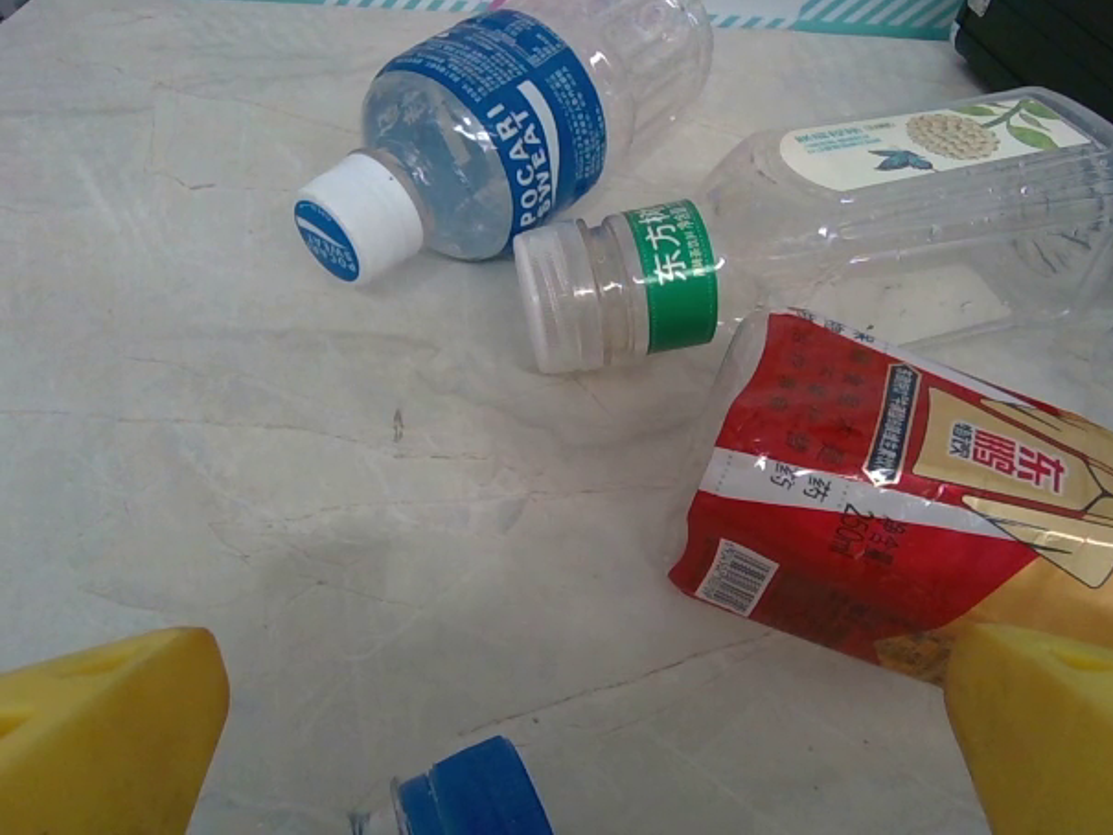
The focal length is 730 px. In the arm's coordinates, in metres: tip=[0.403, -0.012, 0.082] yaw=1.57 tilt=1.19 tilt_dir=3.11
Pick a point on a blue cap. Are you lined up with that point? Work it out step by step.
Blue cap: pixel (460, 802)
Spot straight below the gripper: (561, 795)
Gap right in the picture ≈ -0.016 m
Gap up in the picture ≈ -0.010 m
Picture right, in the arm's axes = (cos(yaw), sin(yaw)) = (cos(1.57), sin(1.57)) = (0.001, 1.000)
Picture up, in the arm's axes = (-sin(yaw), cos(yaw)) = (-1.000, 0.001)
Move = gap right * picture right + gap up * picture up = -0.016 * (0.001, 1.000) + (-0.010) * (-1.000, 0.001) = (0.010, -0.016) m
New position = tip + move = (0.403, -0.012) + (0.010, -0.016) = (0.413, -0.028) m
Length of the move = sqrt(0.010^2 + (-0.016)^2) = 0.019 m
Lined up (within 0.02 m)? 0.019 < 0.02, so yes
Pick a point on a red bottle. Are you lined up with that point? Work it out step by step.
Red bottle: pixel (883, 504)
Spot straight below the gripper: (561, 795)
Gap right in the picture ≈ 0.051 m
Gap up in the picture ≈ 0.031 m
Picture right, in the arm's axes = (cos(yaw), sin(yaw)) = (cos(1.57), sin(1.57)) = (0.001, 1.000)
Picture up, in the arm's axes = (-sin(yaw), cos(yaw)) = (-1.000, 0.001)
Move = gap right * picture right + gap up * picture up = 0.051 * (0.001, 1.000) + 0.031 * (-1.000, 0.001) = (-0.031, 0.051) m
New position = tip + move = (0.403, -0.012) + (-0.031, 0.051) = (0.372, 0.039) m
Length of the move = sqrt((-0.031)^2 + 0.051^2) = 0.060 m
Lined up (within 0.02 m)? 0.060 >= 0.02, so no
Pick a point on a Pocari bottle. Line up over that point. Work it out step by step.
Pocari bottle: pixel (506, 100)
Spot straight below the gripper: (561, 795)
Gap right in the picture ≈ -0.020 m
Gap up in the picture ≈ 0.155 m
Picture right, in the arm's axes = (cos(yaw), sin(yaw)) = (cos(1.57), sin(1.57)) = (0.001, 1.000)
Picture up, in the arm's axes = (-sin(yaw), cos(yaw)) = (-1.000, 0.001)
Move = gap right * picture right + gap up * picture up = -0.020 * (0.001, 1.000) + 0.155 * (-1.000, 0.001) = (-0.155, -0.020) m
New position = tip + move = (0.403, -0.012) + (-0.155, -0.020) = (0.248, -0.032) m
Length of the move = sqrt((-0.155)^2 + (-0.020)^2) = 0.156 m
Lined up to begin with (within 0.02 m)? 0.156 >= 0.02, so no
